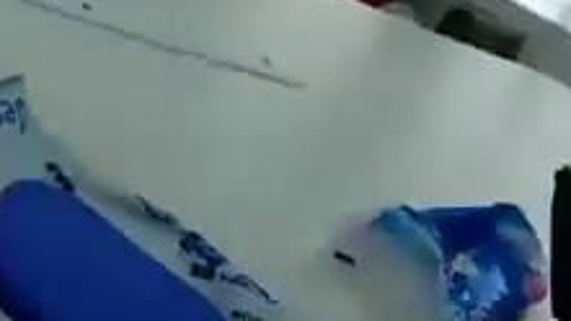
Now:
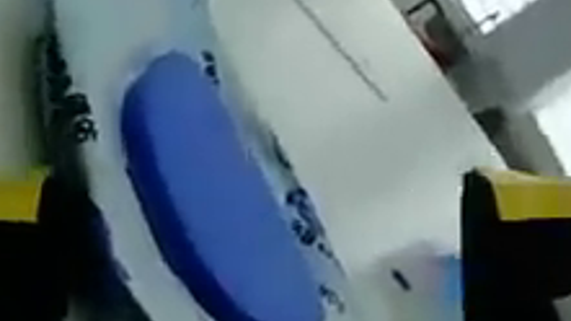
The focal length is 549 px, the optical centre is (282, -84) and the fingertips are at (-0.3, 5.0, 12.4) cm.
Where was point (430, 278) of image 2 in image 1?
[367, 245]
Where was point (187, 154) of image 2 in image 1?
[43, 261]
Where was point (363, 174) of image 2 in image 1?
[287, 174]
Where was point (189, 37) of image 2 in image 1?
[26, 161]
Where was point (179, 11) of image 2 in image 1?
[6, 145]
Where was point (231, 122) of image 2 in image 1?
[95, 211]
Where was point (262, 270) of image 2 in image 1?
out of view
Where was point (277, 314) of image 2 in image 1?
out of view
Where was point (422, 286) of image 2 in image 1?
[366, 253]
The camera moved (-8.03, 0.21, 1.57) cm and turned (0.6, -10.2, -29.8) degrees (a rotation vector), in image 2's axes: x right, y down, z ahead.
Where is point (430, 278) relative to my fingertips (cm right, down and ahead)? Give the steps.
Same point in image 1: (367, 245)
Lens distortion: too large to triangulate
Depth ≈ 23.0 cm
Right of the camera ≈ 7.6 cm
Down from the camera ≈ 18.6 cm
Offset = (right, down, depth) - fingertips = (7.6, 18.6, 23.0) - (-0.3, 5.0, 12.4) = (7.9, 13.6, 10.6) cm
Between the fingers? no
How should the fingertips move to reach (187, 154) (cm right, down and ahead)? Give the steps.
Same point in image 1: (43, 261)
Lens distortion: too large to triangulate
Depth ≈ 15.1 cm
Right of the camera ≈ -2.8 cm
Down from the camera ≈ 7.1 cm
Offset = (right, down, depth) - fingertips = (-2.8, 7.1, 15.1) - (-0.3, 5.0, 12.4) = (-2.5, 2.1, 2.7) cm
Between the fingers? no
